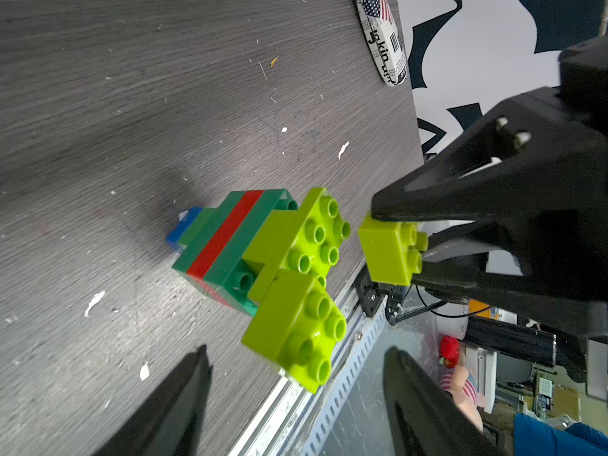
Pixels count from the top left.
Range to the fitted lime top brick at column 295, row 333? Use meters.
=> 0.100 meters
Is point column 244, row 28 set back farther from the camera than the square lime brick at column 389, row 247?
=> Yes
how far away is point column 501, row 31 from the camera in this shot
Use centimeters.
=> 48.5 centimeters
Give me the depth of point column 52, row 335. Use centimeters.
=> 15.7 centimeters
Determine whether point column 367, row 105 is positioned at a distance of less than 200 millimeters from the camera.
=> No
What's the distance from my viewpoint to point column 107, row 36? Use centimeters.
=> 16.6 centimeters
